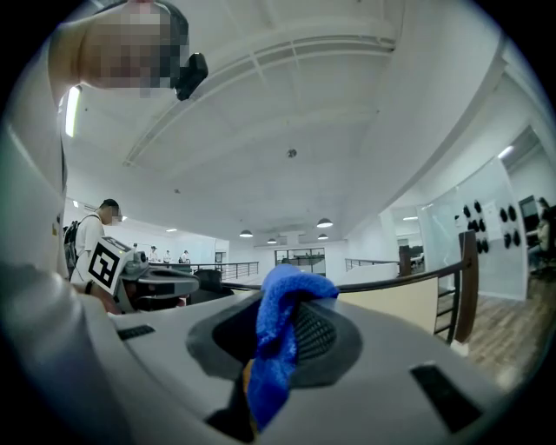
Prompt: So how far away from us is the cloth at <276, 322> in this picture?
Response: 0.08 meters

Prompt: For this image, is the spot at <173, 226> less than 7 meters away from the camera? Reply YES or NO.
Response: YES

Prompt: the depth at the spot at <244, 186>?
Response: 3.79 meters

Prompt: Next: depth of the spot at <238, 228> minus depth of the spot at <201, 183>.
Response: 2.43 meters

